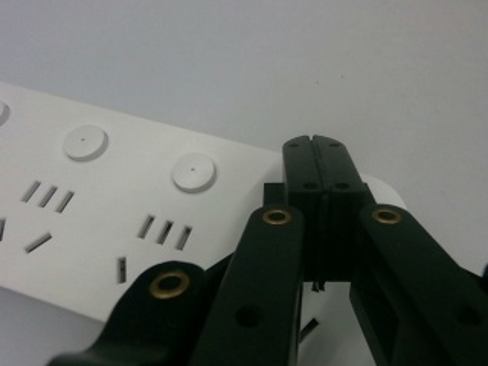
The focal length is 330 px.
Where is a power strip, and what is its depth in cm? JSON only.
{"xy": [107, 194], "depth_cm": 10.7}
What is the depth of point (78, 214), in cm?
10.3
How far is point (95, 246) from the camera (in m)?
0.098
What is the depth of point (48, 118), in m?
0.122
